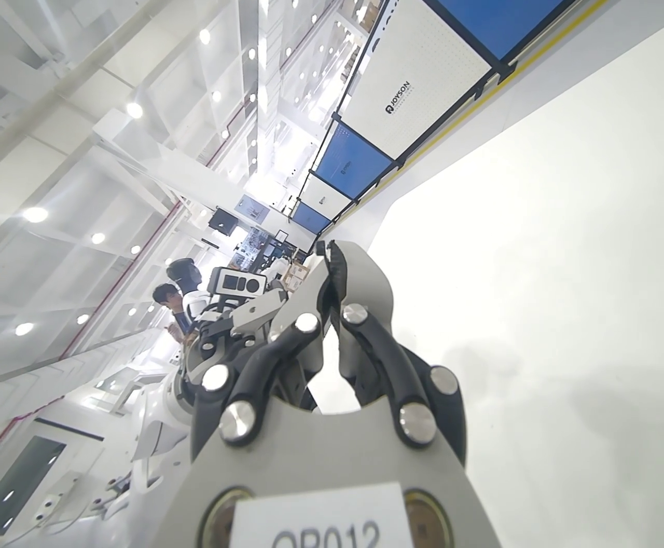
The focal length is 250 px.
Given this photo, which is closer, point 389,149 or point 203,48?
point 389,149

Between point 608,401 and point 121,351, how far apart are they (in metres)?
8.31

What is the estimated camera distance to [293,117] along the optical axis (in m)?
6.25

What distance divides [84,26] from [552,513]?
6.12 meters

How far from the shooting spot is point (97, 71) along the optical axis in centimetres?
374.0

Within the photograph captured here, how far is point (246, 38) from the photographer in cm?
517.4

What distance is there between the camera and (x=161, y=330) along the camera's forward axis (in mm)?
6333

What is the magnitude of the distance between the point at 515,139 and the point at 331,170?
12.248ft

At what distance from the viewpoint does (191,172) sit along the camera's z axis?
490.1 centimetres

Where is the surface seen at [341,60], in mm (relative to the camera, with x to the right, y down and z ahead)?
(145, -5264, 6127)

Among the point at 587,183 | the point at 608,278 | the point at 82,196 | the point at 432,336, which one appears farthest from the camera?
the point at 82,196

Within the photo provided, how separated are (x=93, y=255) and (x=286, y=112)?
5.67 metres

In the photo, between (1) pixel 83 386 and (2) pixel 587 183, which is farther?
(1) pixel 83 386

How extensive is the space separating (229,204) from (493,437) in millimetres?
5765

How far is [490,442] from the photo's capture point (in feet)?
0.65

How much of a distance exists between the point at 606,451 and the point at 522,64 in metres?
2.55

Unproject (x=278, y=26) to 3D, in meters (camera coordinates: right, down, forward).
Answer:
(-1.309, -5.330, 5.281)

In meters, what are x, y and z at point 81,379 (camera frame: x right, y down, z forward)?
(-5.958, 2.771, 5.340)

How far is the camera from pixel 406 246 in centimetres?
51.0

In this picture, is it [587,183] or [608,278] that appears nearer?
[608,278]

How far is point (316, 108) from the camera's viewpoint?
6.31 m

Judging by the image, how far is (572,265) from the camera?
8.33 inches

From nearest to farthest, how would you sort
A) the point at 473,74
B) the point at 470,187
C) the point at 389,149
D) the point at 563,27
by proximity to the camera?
the point at 470,187, the point at 563,27, the point at 473,74, the point at 389,149
